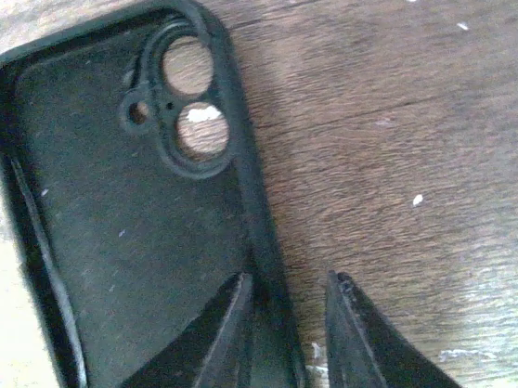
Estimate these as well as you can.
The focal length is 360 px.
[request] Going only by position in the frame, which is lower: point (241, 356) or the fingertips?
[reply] Point (241, 356) is lower in the frame.
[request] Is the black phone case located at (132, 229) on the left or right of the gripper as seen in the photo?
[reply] Left, that's it.
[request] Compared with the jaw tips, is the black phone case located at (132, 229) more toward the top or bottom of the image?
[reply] The black phone case located at (132, 229) is closer to the top edge than the jaw tips.
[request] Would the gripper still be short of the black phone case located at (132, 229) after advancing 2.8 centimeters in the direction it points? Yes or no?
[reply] no
